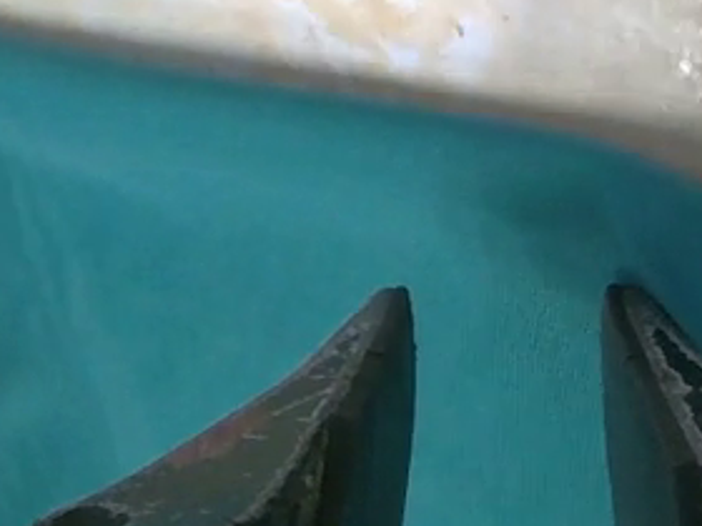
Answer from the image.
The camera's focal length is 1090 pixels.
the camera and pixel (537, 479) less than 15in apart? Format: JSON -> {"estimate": true}
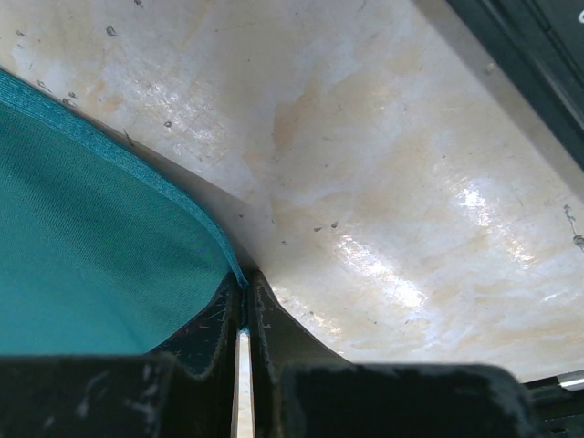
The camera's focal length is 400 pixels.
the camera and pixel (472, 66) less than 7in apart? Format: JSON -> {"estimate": true}
